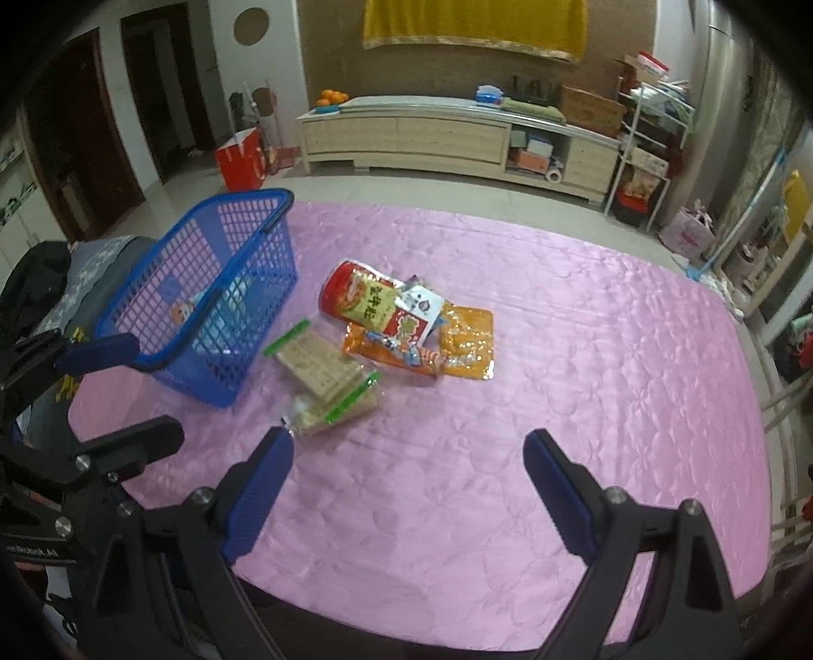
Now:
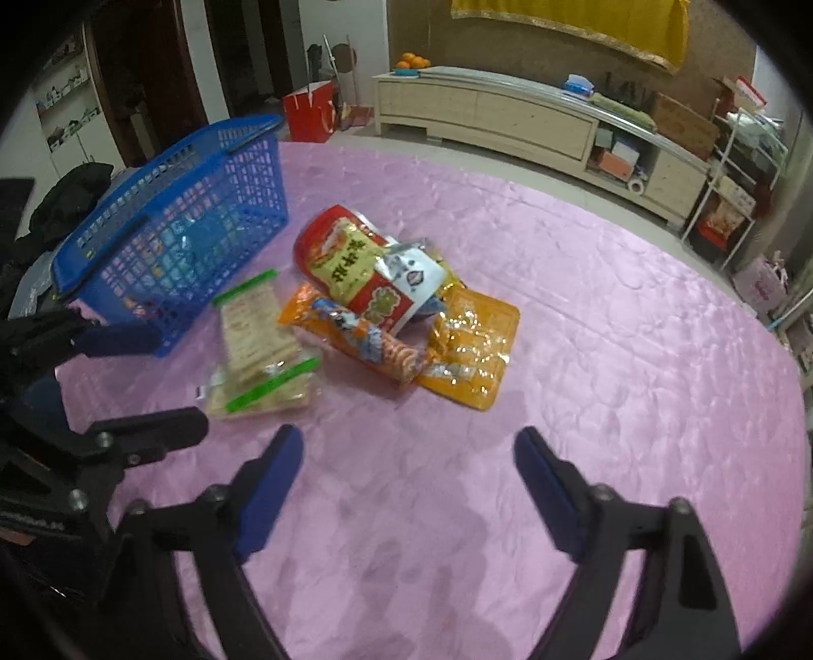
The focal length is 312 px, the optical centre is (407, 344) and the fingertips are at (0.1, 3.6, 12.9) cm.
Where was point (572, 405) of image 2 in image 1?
[542, 363]
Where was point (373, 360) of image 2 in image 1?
[415, 364]
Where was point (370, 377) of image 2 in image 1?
[412, 376]
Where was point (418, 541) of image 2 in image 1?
[479, 468]
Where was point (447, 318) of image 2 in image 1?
[448, 328]
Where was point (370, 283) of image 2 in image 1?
[394, 315]
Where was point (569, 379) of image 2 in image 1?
[535, 348]
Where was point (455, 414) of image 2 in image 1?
[472, 386]
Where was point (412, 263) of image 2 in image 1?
[419, 296]
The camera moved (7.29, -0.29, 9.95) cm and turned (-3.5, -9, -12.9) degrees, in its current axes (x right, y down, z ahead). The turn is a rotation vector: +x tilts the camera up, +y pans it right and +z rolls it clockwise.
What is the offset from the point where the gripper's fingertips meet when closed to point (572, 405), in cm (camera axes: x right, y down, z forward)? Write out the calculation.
Same point in image 1: (542, 363)
Lens distortion: too large to triangulate
Estimated depth: about 19.3 cm
Right of the camera: about 11.6 cm
Down from the camera: about 4.3 cm
From the fingertips = (right, down, depth) - fingertips = (11.6, 4.3, 19.3) - (0.1, 3.6, 12.9) = (11.5, 0.7, 6.4) cm
Between the fingers? no
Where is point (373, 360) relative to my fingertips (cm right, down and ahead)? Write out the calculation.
Same point in image 1: (415, 364)
Lens distortion: small
Corrected for the turn = (415, 364) rotated by (3.5, 9, 12.9) degrees = (462, 352)
Shift in x = 462 - 373 = 89 px
Pixels from centre = 462 - 407 = 55 px
Depth = (focal length * move right - pixels from centre * move ahead) / shift = (312 * 7.29 - 55 * 9.95) / 89 = (2274.48 - 547.25) / 89 = 1727.23 / 89 = 19.4 cm
Right of the camera = (x - centre x) * depth / focal length = (373 - 407) * 19.4 / 312 = -2.1 cm
Down from the camera = (y - centre y) * depth / focal length = (360 - 344) * 19.4 / 312 = 1.0 cm
From the fingertips = (right, down, depth) - fingertips = (-2.1, 1.0, 19.4) - (0.1, 3.6, 12.9) = (-2.2, -2.6, 6.5) cm
Between the fingers? no
